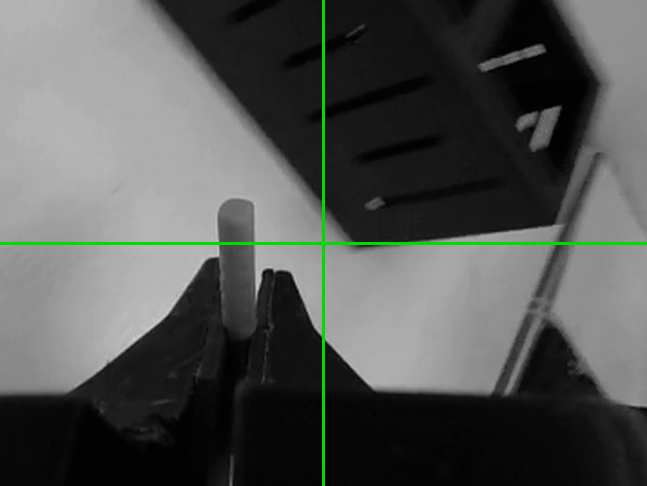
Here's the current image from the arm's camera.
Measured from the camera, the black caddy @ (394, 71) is 12 inches away.
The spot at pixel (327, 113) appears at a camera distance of 14 inches.
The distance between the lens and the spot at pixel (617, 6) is 23 inches.
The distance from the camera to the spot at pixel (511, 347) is 21 inches.
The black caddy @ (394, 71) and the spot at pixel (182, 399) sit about 10 inches from each other.
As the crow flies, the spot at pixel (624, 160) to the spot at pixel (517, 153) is 16 inches.
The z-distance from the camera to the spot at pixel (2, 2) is 11 inches.
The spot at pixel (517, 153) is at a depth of 12 inches.
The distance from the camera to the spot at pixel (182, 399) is 3 inches.
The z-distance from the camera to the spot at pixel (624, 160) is 26 inches.
